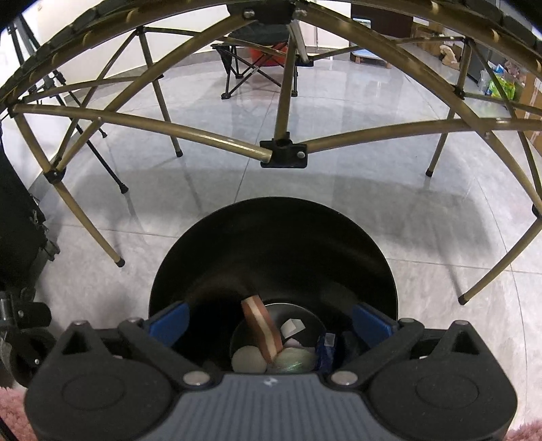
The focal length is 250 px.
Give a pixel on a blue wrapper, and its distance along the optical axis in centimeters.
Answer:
[326, 349], 36.5 centimeters

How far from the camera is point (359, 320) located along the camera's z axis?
11.8cm

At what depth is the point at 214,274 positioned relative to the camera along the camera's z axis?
0.301m

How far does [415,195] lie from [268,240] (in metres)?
0.530

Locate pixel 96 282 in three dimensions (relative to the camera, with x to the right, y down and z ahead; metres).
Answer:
(-0.444, 0.095, 0.517)

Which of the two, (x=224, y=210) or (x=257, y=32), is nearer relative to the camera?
(x=224, y=210)

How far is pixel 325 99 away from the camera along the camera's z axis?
37.43 inches

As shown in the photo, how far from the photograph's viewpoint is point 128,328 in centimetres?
7.8

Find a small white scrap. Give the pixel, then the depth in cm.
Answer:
(292,327), 42.3 cm

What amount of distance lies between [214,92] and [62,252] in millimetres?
986

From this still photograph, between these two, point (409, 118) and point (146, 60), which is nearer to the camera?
point (146, 60)

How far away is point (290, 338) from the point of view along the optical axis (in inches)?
16.41

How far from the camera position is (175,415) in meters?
0.041

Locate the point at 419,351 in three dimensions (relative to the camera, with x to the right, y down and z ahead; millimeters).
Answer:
(54, 39, 75)

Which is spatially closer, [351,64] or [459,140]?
[459,140]

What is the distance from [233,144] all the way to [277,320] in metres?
0.323

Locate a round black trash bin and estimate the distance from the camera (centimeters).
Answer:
(271, 237), 29.8 centimeters

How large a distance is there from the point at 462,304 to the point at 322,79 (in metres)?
1.219

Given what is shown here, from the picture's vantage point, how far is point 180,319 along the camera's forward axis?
0.118 m

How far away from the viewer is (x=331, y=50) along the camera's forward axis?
1298 millimetres
